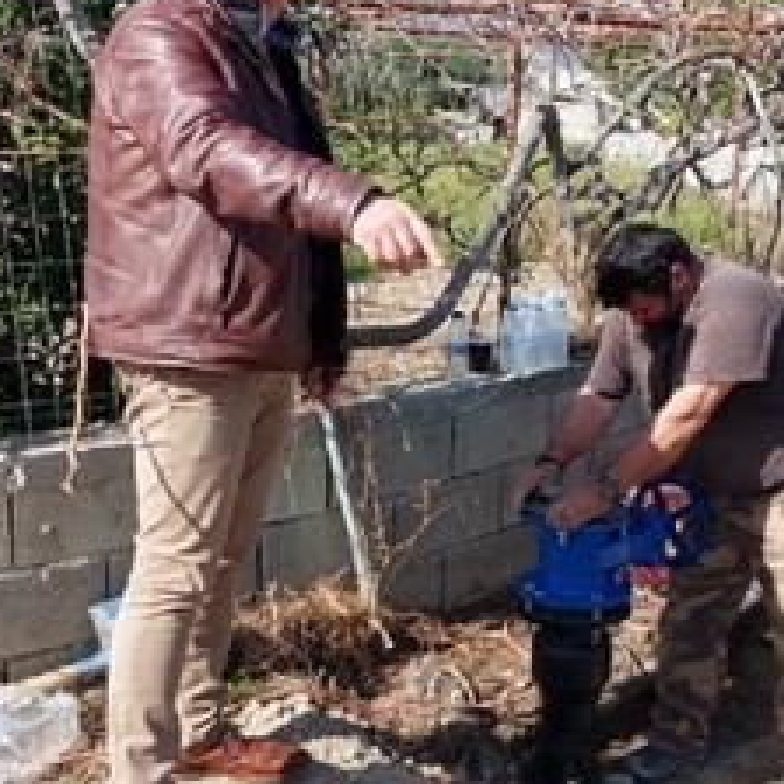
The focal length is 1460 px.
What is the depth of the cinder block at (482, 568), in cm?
496.9
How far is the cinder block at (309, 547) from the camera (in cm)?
434.2
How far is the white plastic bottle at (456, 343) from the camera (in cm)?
493.0
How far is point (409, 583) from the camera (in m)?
4.699
